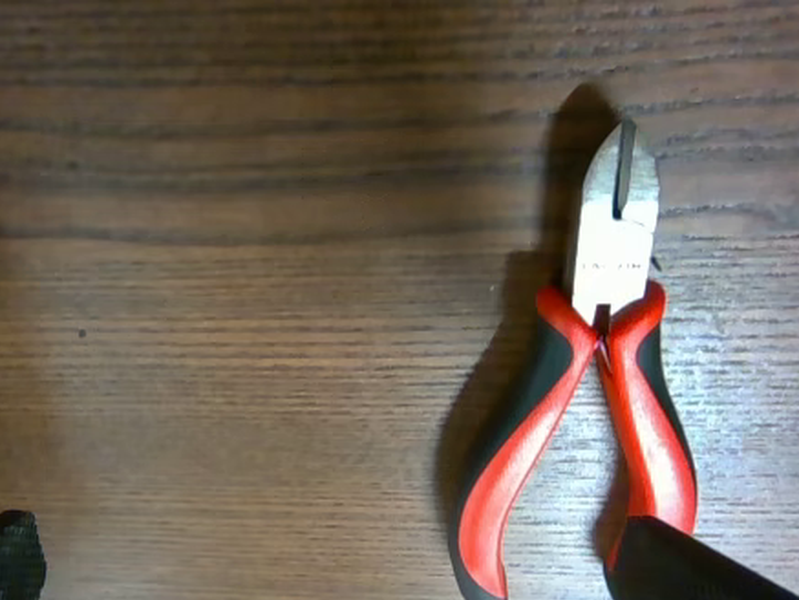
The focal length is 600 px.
Operator: how far forward along the approach axis is the orange-handled pliers relative to the finger tips
Report lengths in centimeters.
Robot: 2.4
Operator: lateral offset of the orange-handled pliers from the gripper fingers? Report lengths in centimeters.
Robot: 4.9 right
Operator: To point my fingers straight at the orange-handled pliers, up or down in my image?
Robot: up
